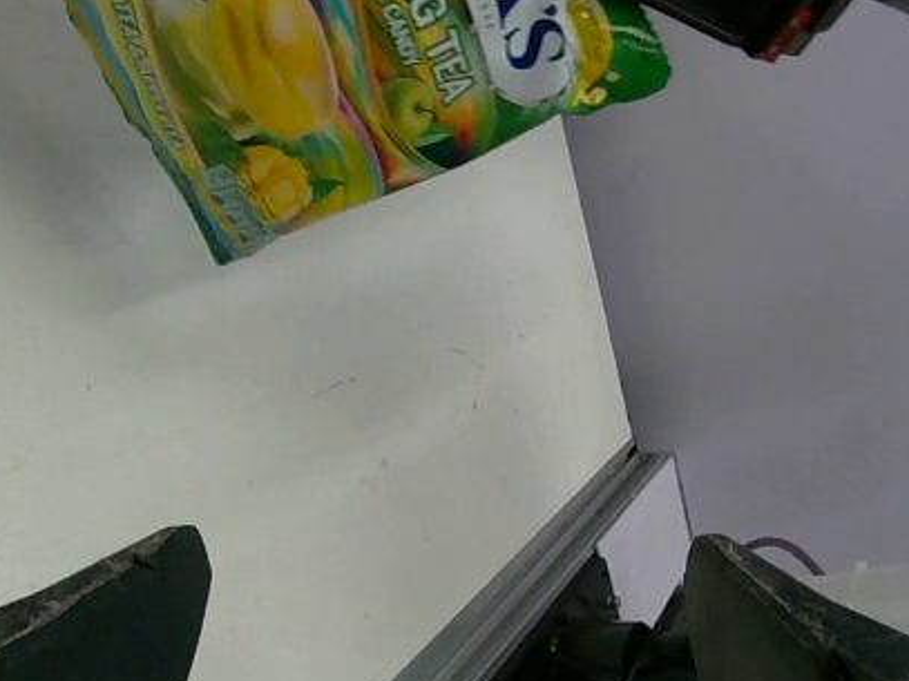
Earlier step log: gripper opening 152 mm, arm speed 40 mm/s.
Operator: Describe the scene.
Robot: A colorful candy bag with fruit pictures lies on a white surface near the top of the view. Two dark gripper fingers show at the bottom corners. A metal rail runs along the edge of the surface, with a plain grayish area beyond it.
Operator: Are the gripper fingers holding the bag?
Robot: No, the bag is not between the fingers.
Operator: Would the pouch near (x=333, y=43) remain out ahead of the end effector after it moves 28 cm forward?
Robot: no
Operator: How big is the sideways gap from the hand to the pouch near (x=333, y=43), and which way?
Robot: left 3.6 cm
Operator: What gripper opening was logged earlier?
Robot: 152 mm
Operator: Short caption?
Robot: Gripper above a white table with a candy bag
